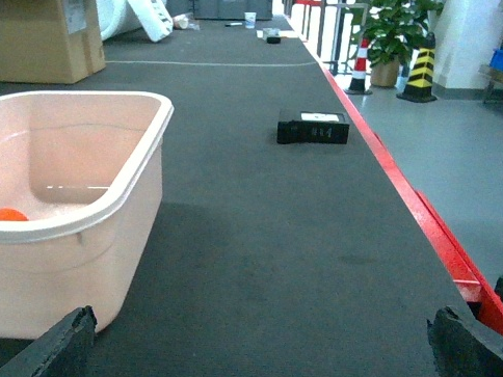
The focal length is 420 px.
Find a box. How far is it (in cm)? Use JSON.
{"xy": [312, 129], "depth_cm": 81.4}
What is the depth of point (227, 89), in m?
1.18
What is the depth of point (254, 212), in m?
0.58
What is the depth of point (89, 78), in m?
1.29
